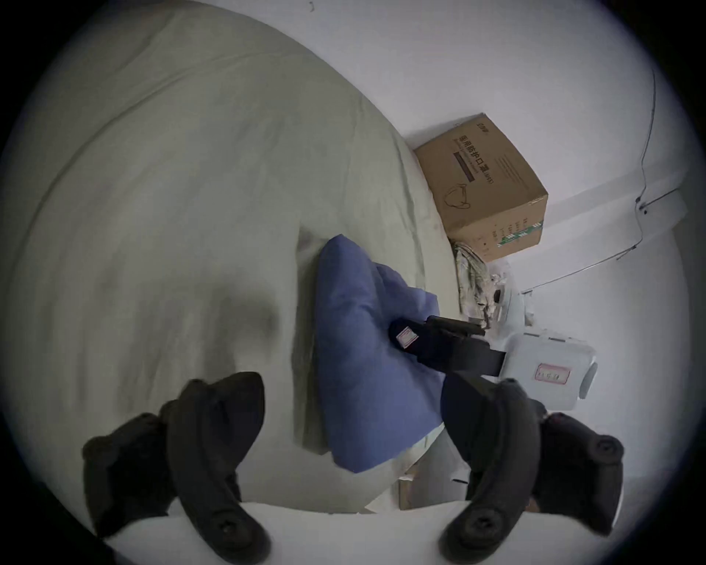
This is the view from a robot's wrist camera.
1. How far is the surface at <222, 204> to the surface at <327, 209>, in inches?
about 4.7 inches
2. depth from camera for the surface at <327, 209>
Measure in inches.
about 8.8 inches
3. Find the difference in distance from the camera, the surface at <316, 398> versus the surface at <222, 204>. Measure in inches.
about 0.9 inches
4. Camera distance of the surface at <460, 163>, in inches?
about 32.0 inches
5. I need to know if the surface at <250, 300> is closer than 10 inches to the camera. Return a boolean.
true
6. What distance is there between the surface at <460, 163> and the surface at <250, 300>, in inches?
about 42.3 inches
